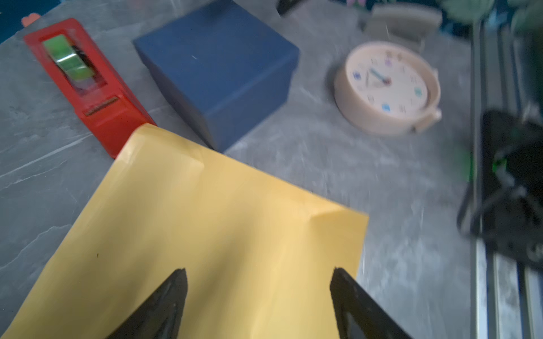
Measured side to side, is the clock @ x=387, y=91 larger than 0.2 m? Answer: Nope.
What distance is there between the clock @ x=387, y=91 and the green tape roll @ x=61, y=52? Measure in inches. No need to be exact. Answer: 15 in.
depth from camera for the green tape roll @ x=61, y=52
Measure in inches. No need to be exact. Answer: 8 in.
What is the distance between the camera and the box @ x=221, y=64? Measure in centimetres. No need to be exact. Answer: 19 cm.
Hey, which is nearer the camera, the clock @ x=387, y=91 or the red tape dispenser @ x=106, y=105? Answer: The red tape dispenser.
